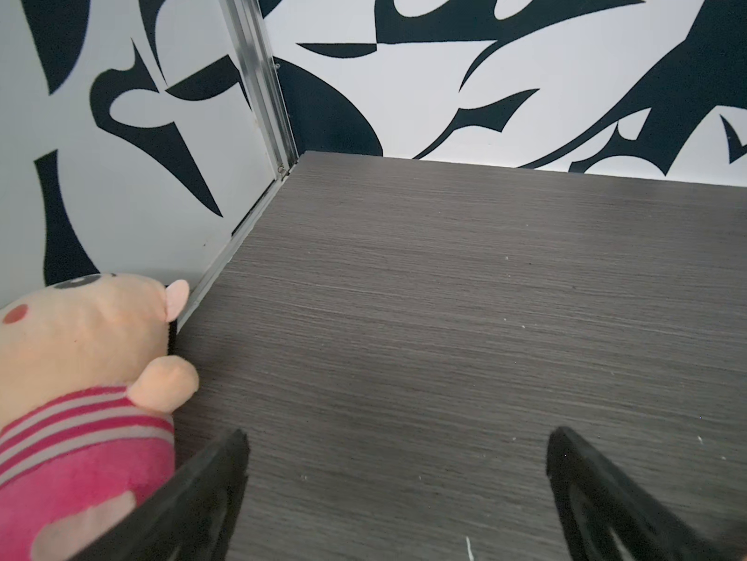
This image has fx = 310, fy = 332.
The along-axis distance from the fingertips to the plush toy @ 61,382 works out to 6.2 cm.
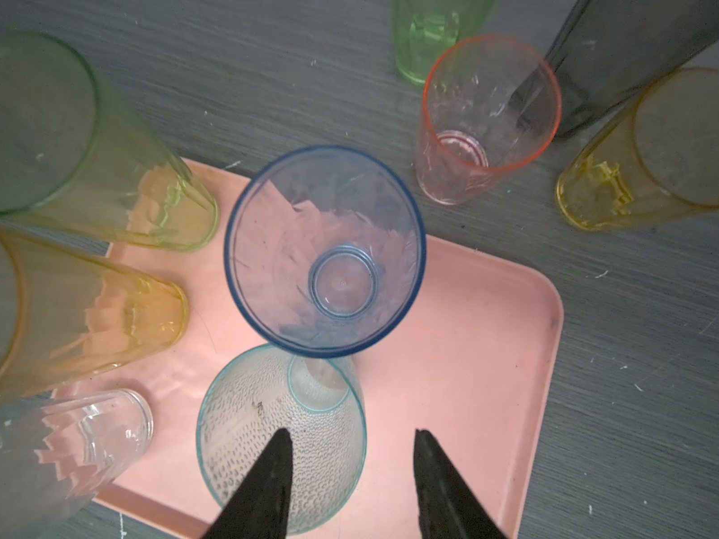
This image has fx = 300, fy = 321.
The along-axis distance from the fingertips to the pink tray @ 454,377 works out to 12.2 cm.
